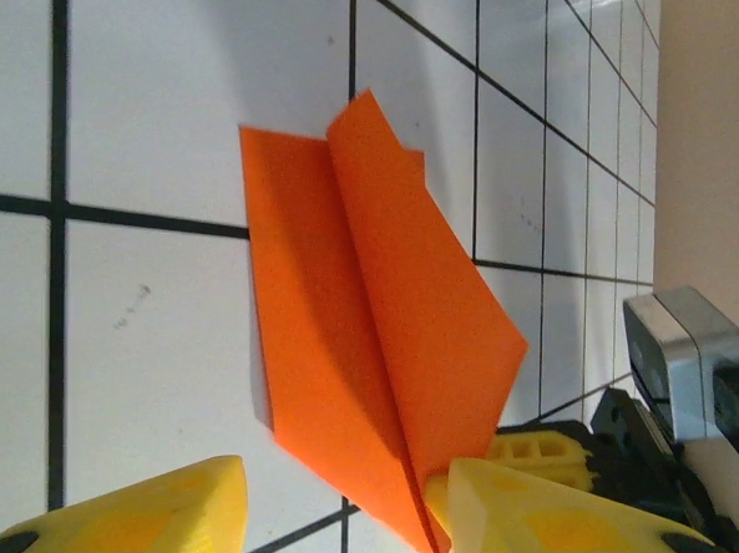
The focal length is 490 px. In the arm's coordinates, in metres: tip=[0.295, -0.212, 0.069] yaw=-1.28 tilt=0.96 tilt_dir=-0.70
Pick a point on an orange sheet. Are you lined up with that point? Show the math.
Orange sheet: at (394, 351)
Where the gripper would land if lowered vertically: (175, 429)
Gap right in the picture ≈ 0.080 m
Gap up in the picture ≈ 0.017 m
Picture right, in the arm's axes = (cos(yaw), sin(yaw)) = (cos(-1.28), sin(-1.28)) = (0.287, -0.958)
Picture up, in the arm's axes = (-sin(yaw), cos(yaw)) = (0.958, 0.287)
Move = gap right × picture right + gap up × picture up = 0.080 × (0.287, -0.958) + 0.017 × (0.958, 0.287) = (0.039, -0.072) m
New position = tip + move = (0.295, -0.212) + (0.039, -0.072) = (0.334, -0.284) m
Length of the move = √(0.039² + (-0.072)²) = 0.082 m
Lined up (within 0.02 m)? 0.082 ≥ 0.02, so no
